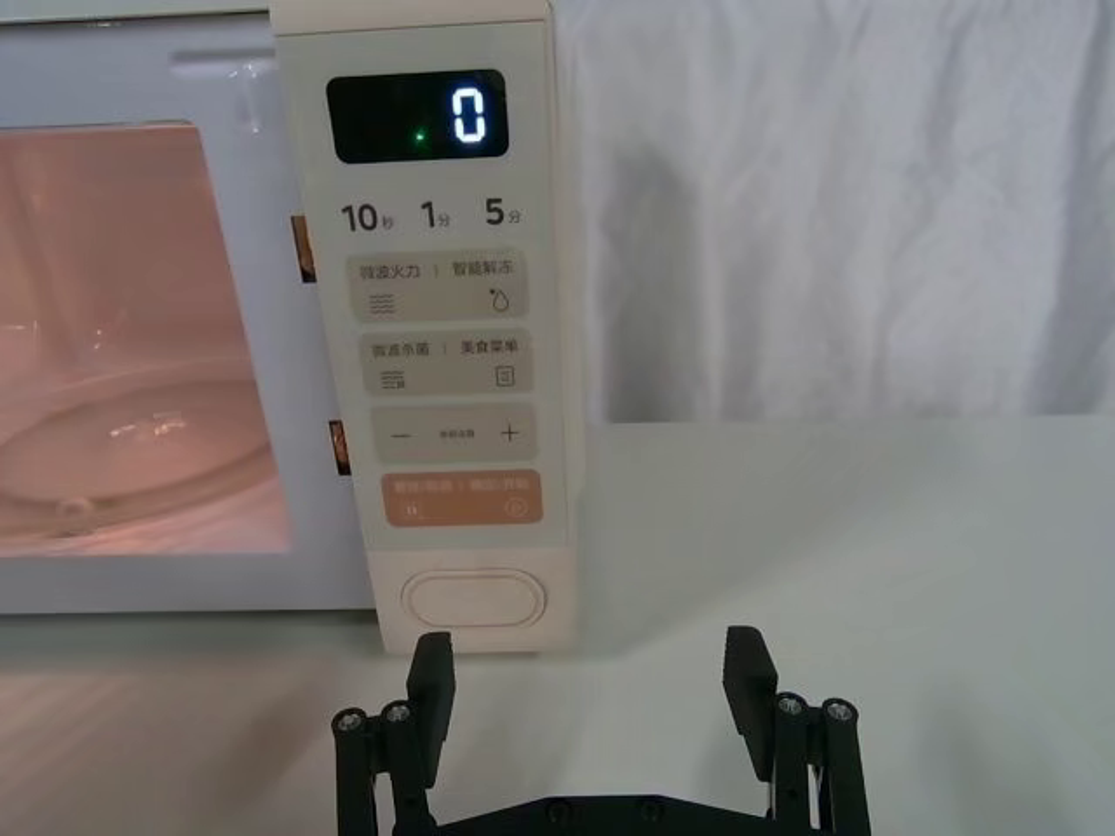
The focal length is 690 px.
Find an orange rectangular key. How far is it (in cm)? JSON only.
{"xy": [459, 502], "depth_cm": 25.5}
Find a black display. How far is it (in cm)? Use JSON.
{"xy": [418, 117], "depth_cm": 20.1}
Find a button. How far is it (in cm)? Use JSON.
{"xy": [476, 598], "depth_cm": 27.3}
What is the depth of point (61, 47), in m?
0.20
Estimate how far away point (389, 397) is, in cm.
23.8
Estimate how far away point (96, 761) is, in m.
0.26
